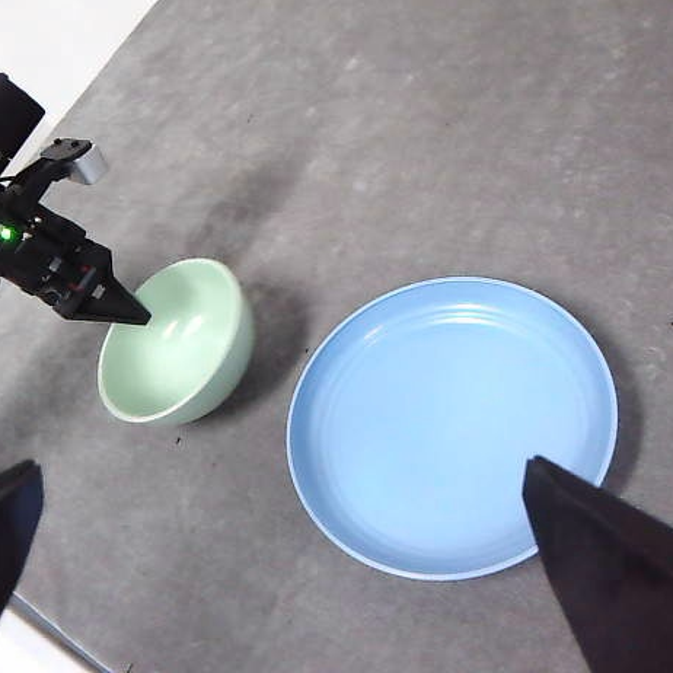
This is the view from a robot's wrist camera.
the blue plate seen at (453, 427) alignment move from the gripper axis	Right 10.6 centimetres / down 13.8 centimetres.
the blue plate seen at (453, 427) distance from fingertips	30.8 centimetres.
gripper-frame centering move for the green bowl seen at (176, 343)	Left 8.5 centimetres / down 13.6 centimetres.
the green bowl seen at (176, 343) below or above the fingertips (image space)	Above.
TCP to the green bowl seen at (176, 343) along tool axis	38.4 centimetres.
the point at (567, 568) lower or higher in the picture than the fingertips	Lower.
